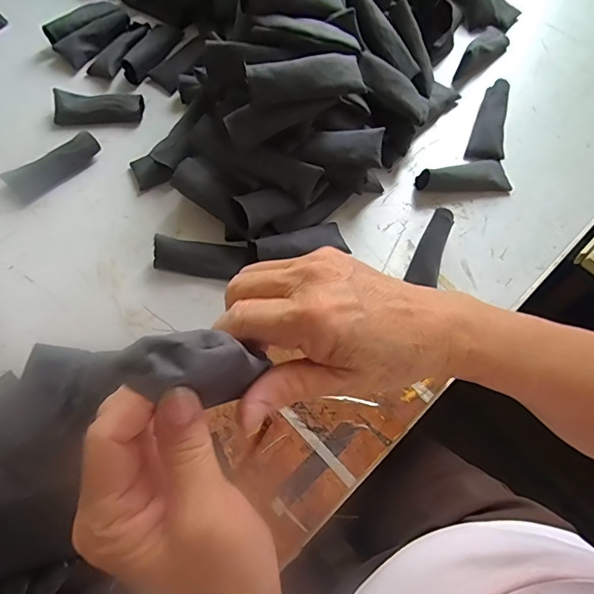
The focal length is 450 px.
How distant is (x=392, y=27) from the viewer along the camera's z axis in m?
0.492

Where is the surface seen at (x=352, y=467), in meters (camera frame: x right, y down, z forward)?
(0.048, 0.148, 0.391)

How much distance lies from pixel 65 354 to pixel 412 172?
428 millimetres

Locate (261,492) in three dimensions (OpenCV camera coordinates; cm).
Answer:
(-3.0, 16.5, 38.2)

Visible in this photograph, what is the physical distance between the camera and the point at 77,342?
445mm

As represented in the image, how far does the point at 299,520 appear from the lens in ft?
1.227

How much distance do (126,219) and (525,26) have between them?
608mm

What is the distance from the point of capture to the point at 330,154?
0.474 m

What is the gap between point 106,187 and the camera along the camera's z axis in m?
0.520

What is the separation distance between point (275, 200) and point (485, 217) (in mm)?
239

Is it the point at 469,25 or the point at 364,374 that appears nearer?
the point at 364,374

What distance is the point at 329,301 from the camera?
19.9 cm

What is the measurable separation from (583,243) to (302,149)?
0.325m

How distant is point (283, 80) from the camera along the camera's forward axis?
1.322ft

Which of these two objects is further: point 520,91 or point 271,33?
point 520,91

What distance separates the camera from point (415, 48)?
20.18 inches

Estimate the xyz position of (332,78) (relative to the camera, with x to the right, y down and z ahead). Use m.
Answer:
(0.032, -0.196, 0.406)

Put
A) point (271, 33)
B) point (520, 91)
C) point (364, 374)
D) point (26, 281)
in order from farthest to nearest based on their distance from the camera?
point (520, 91), point (26, 281), point (271, 33), point (364, 374)

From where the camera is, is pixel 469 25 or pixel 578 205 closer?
pixel 578 205

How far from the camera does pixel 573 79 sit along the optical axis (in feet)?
1.928

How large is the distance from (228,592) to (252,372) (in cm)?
8.2

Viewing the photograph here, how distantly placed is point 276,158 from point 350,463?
295 millimetres

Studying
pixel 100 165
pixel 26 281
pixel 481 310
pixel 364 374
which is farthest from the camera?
pixel 100 165
